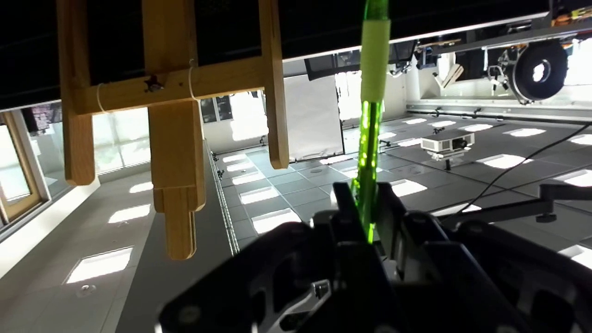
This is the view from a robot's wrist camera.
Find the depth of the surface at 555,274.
Its depth is about 97 mm.
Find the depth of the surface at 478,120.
Its depth is about 8174 mm.
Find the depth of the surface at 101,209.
Its depth is about 5660 mm.
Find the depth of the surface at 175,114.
Its depth is about 733 mm.
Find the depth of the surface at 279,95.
Its depth is about 667 mm.
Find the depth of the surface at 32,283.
Its depth is about 3758 mm.
